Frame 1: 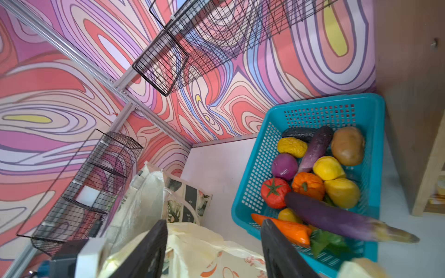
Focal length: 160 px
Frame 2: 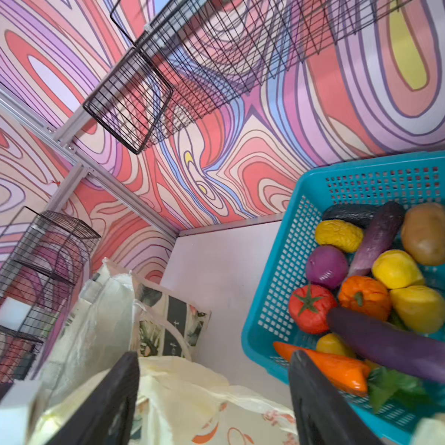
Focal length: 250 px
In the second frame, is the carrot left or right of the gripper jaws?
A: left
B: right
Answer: B: right
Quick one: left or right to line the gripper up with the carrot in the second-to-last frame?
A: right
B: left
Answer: A: right
